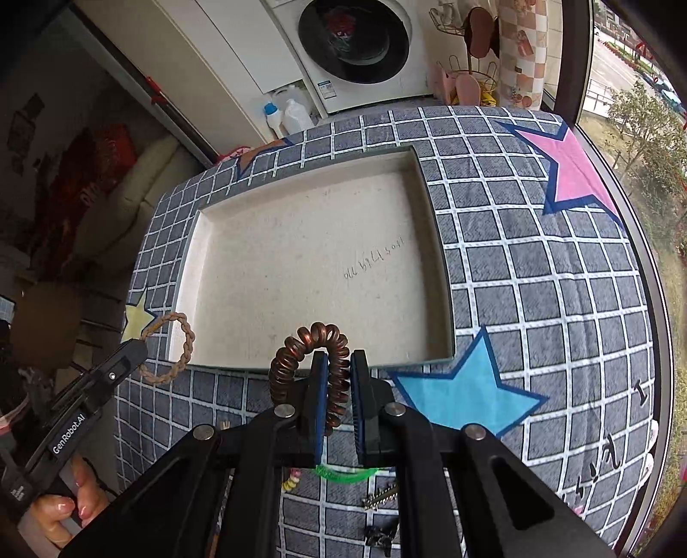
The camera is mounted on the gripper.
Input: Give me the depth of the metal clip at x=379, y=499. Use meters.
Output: 0.165 meters
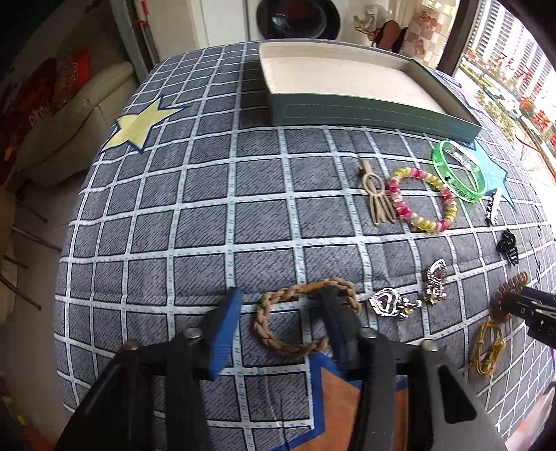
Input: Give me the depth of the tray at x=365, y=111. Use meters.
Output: 0.167 meters
